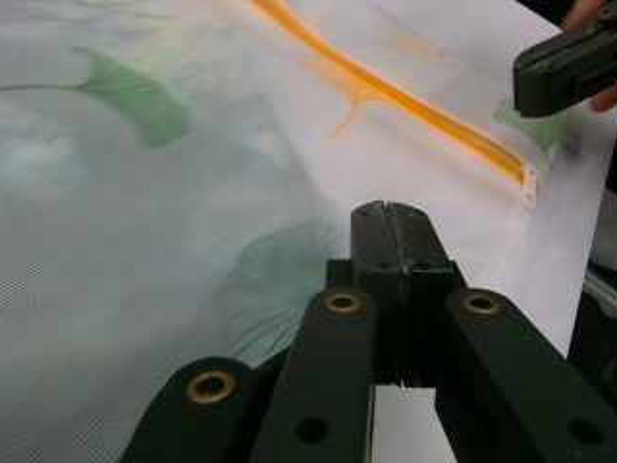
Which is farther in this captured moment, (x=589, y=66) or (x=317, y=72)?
(x=317, y=72)

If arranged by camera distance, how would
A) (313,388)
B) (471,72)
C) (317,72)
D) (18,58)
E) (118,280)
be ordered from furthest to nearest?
(471,72) > (317,72) > (18,58) > (118,280) > (313,388)

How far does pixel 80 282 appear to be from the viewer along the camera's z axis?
10.9cm

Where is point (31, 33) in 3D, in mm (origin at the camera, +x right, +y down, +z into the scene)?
(-94, -68, 151)

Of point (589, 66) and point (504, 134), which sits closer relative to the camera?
point (589, 66)

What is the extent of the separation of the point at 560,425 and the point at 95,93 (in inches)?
6.14

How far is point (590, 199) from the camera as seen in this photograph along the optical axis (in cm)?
21.2

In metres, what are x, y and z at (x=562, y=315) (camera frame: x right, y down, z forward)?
(0.106, 0.035, 0.165)

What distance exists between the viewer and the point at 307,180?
164 millimetres

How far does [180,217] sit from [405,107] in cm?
13.0

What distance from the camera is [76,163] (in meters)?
0.127

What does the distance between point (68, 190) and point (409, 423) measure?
0.119 metres

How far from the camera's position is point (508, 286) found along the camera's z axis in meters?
0.166

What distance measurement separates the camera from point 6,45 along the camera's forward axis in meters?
0.142

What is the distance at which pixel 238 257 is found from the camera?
13.4 centimetres

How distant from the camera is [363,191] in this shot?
0.170 metres

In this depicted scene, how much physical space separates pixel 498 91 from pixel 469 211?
0.103 m

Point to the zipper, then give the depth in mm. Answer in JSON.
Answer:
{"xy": [398, 95], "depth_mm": 213}
